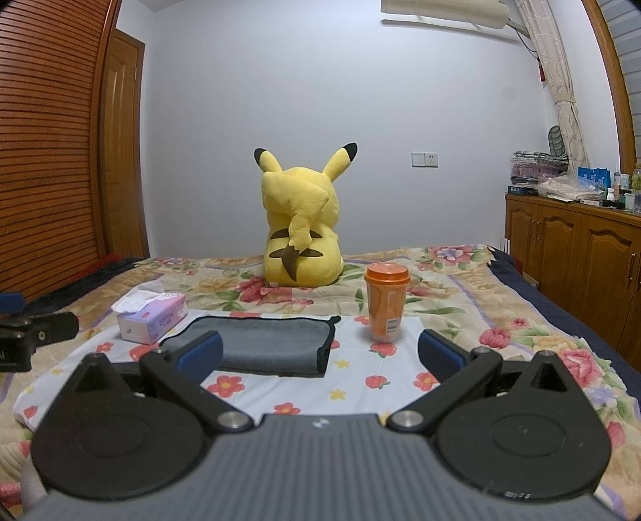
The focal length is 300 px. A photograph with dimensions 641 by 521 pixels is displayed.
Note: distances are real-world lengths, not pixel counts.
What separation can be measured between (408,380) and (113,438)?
43.0cm

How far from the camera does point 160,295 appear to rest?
0.597 m

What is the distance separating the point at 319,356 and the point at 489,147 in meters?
1.857

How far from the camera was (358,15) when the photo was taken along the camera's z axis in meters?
1.471

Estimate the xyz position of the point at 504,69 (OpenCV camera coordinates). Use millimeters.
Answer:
(1276, -1360, 1449)

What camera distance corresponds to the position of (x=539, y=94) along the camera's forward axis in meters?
1.438

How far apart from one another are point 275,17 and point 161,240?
182.3 centimetres

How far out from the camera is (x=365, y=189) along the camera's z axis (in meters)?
1.790

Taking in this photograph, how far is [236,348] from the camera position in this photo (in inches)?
18.84

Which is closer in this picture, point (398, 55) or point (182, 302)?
point (182, 302)

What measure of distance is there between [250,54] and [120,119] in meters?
1.001

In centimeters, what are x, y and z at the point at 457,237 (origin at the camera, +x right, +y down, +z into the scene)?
(89.1, -17.5, 181.7)

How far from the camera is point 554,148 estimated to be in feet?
4.780

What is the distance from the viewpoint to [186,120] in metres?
1.733

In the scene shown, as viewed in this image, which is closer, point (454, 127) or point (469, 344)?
point (469, 344)

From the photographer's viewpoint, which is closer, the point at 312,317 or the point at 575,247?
the point at 312,317

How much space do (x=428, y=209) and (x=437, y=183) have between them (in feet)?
0.594

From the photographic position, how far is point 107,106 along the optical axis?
1.359 metres

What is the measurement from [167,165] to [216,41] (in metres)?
0.978

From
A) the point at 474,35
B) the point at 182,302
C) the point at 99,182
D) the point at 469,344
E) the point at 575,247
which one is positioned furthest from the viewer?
the point at 474,35

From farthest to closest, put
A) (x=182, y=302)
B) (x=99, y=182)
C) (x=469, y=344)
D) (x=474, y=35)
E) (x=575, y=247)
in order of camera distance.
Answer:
(x=474, y=35)
(x=575, y=247)
(x=99, y=182)
(x=182, y=302)
(x=469, y=344)

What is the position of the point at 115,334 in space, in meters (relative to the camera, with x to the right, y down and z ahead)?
(-0.464, 0.158, 0.533)

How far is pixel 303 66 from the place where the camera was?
5.263 ft
